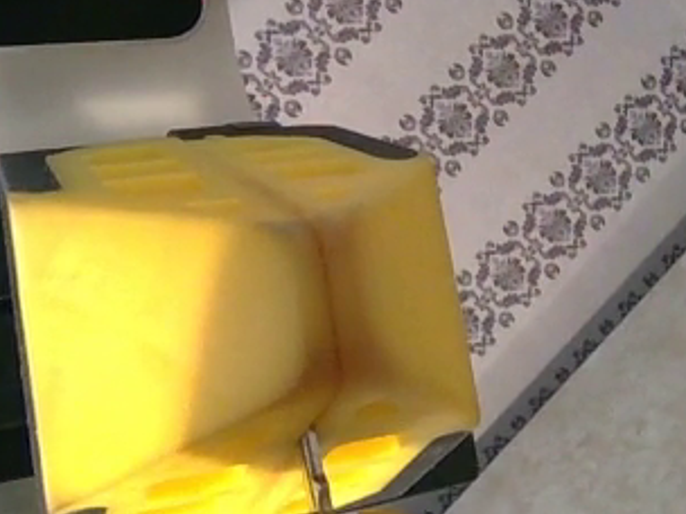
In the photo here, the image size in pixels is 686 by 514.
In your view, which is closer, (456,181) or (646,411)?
(646,411)

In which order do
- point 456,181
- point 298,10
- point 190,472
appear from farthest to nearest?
point 456,181 → point 298,10 → point 190,472

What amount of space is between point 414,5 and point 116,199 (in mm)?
682

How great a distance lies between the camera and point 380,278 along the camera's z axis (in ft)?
0.27

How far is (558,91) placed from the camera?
0.77 meters

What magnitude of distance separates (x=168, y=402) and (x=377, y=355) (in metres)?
0.02

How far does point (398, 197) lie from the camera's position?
0.09 metres

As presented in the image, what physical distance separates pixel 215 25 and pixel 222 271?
94 millimetres

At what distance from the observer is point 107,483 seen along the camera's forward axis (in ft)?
0.27

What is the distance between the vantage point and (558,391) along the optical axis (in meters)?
0.74

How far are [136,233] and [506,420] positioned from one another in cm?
76.9

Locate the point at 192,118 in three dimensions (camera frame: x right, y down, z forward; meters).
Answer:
(-0.028, -0.026, 0.163)

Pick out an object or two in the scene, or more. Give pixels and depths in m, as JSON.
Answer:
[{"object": "thin metal key", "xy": [321, 497], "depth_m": 0.088}]

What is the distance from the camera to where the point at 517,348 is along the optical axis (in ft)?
2.64

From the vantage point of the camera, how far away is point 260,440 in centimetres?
8.0

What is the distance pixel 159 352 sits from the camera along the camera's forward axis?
8.1cm

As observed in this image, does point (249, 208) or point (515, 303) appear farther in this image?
point (515, 303)

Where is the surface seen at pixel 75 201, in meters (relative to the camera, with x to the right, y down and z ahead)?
(-0.026, -0.005, 0.085)
